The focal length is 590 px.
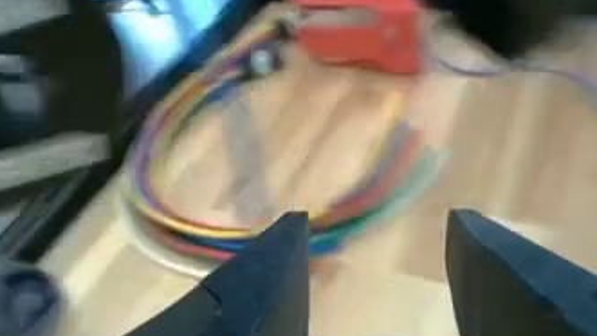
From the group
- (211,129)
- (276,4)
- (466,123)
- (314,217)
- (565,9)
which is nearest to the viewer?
(565,9)

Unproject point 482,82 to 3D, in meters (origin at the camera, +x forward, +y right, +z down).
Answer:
(0.451, 0.144, -0.067)

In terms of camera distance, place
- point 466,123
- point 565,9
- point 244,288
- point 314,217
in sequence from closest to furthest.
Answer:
point 244,288 < point 565,9 < point 314,217 < point 466,123

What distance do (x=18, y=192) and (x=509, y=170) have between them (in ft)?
1.026

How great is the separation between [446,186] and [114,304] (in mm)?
227

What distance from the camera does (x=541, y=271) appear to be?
0.250 ft

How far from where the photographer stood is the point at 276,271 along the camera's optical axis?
79mm

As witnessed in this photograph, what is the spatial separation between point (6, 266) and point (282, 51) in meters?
0.296

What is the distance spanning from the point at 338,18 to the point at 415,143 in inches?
5.00

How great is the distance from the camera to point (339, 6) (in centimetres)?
46.5

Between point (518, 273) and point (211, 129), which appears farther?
point (211, 129)

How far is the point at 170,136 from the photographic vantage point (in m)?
0.478

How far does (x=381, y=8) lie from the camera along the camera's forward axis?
446 millimetres

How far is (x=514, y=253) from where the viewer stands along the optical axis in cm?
8.3

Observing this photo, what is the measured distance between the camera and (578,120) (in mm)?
397

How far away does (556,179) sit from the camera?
0.365 meters

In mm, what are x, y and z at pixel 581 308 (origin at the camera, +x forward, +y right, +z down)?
(66, 32, 16)

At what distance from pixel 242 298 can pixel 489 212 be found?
31.5 cm

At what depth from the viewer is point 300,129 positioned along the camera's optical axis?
459 millimetres

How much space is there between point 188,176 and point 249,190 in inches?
2.21

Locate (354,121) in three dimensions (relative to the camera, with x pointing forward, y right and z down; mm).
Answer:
(451, 44, -36)

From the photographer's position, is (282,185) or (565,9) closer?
(565,9)

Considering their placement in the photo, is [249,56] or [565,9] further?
[249,56]
